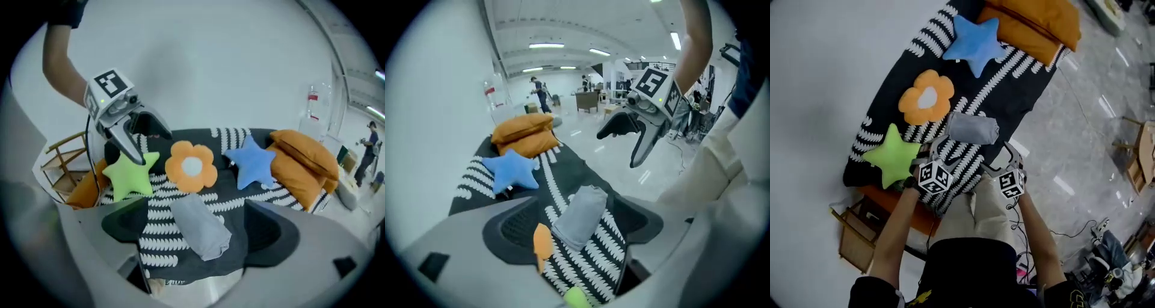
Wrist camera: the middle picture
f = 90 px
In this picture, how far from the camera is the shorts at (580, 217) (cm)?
About 35.7 centimeters from the camera.

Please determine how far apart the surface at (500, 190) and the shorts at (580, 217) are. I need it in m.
Just about 0.408 meters.

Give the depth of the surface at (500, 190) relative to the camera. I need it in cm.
Depth: 34.7 centimeters.

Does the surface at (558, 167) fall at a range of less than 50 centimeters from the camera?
No.

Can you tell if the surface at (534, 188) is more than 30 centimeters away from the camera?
Yes.

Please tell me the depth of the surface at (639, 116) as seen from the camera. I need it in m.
About 0.162 meters.

